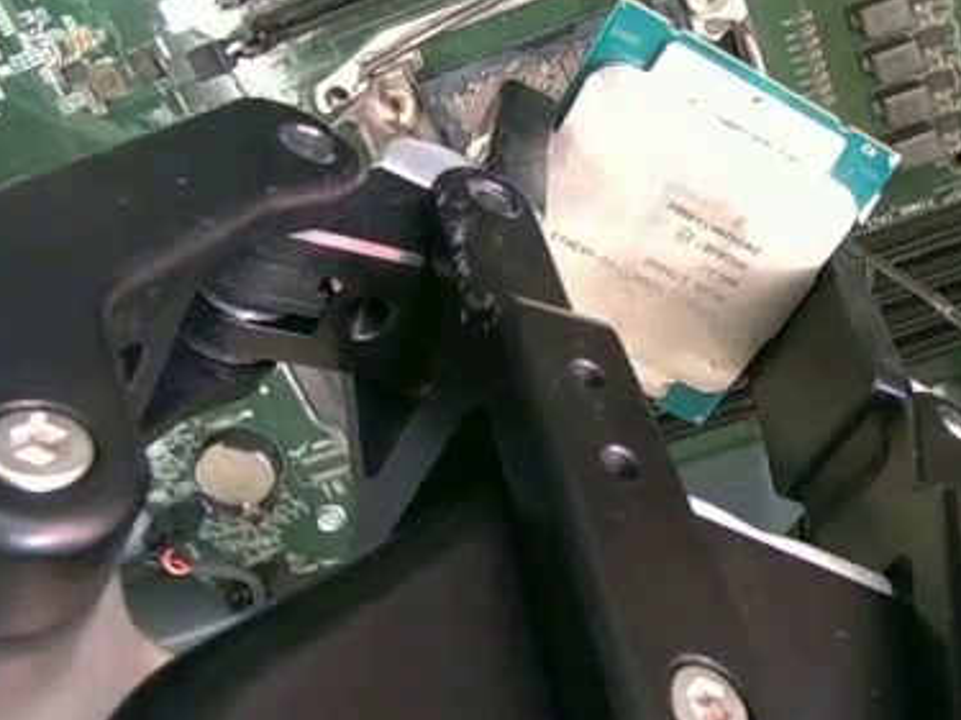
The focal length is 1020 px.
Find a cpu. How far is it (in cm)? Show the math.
Location: (708, 224)
Edge pixels: (549, 146), (804, 294)
Apparent span = √((804 - 549)² + (294 - 146)²) = 295 px
Physical span ≈ 4.3 cm
Distance = focal length × physical span / apparent span = 1020 × 4.3 / 295 = 14.9 cm
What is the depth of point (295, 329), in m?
0.106
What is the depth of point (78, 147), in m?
0.227
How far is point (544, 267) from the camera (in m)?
0.108
